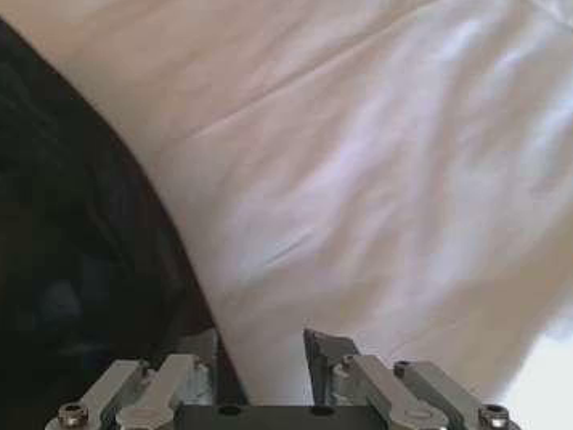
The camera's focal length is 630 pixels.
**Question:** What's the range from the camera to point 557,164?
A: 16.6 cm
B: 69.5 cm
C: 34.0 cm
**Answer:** C: 34.0 cm

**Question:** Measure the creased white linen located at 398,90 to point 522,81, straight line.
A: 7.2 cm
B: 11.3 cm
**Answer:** A: 7.2 cm

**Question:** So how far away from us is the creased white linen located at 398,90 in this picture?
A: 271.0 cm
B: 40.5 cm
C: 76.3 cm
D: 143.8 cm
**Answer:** B: 40.5 cm

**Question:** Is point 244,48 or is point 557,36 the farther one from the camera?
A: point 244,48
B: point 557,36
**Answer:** A: point 244,48

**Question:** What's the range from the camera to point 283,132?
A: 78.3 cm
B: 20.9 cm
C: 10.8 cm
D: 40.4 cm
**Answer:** D: 40.4 cm

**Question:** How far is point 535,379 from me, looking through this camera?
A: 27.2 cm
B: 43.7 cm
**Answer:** A: 27.2 cm

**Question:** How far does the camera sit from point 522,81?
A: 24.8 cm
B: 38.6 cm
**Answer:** B: 38.6 cm

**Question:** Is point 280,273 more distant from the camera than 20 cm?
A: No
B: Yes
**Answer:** B: Yes

